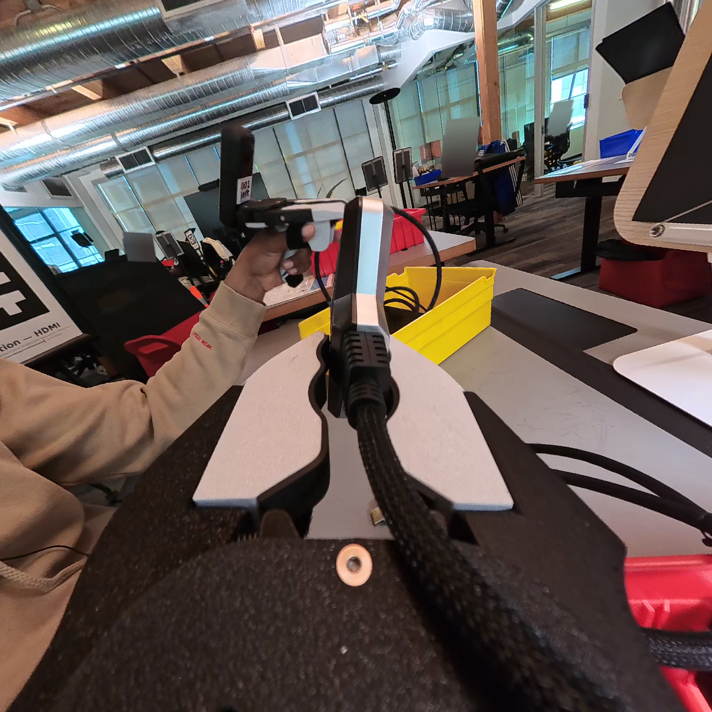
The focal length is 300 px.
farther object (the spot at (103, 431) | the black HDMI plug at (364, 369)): spot at (103, 431)
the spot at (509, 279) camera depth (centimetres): 69.9
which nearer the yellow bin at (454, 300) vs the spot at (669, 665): spot at (669, 665)
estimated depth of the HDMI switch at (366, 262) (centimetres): 10.5
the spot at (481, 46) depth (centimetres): 346.2
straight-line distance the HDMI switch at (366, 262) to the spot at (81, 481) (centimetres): 51.2
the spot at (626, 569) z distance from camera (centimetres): 12.9
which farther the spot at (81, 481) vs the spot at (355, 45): spot at (355, 45)
